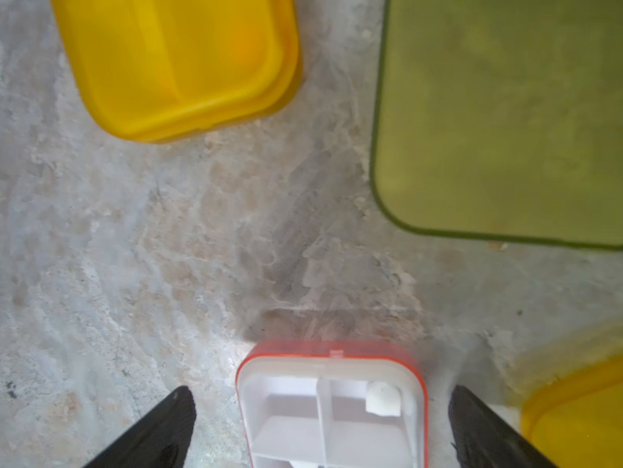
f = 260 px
Can you see whether the spot at (523, 155) or the open pink pillbox @ (330, 409) is farther from the camera?
The more distant is the open pink pillbox @ (330, 409).

Check if the spot at (277, 301) is closer to camera than the olive-green lid @ (541, 121). Yes or no?
No

What's the depth to the spot at (74, 291)?
The spot at (74, 291) sits about 13.2 cm away.

Along the viewing direction, how far away is the spot at (239, 282)?
Roughly 11.1 cm from the viewpoint.

10 cm — is the spot at (415, 151) closer than that to the camera? Yes or no?
Yes

